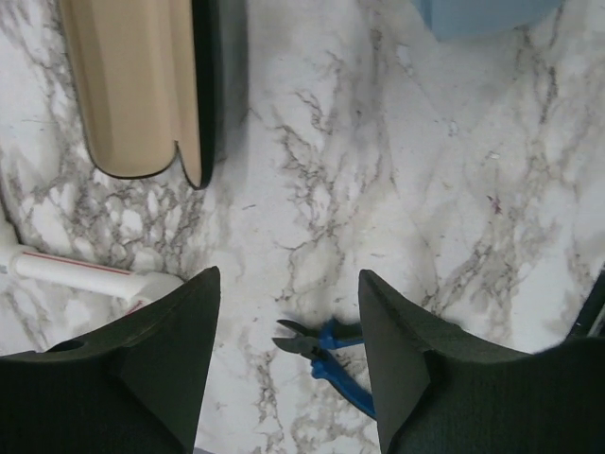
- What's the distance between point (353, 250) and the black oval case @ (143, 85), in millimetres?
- 193 millimetres
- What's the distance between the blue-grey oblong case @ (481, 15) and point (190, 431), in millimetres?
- 241 millimetres
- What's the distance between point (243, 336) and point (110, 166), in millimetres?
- 187 millimetres
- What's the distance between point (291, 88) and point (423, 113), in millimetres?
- 87 millimetres
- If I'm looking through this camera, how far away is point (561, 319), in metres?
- Depth: 0.262 metres.
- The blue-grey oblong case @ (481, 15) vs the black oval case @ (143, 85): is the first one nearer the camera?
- yes
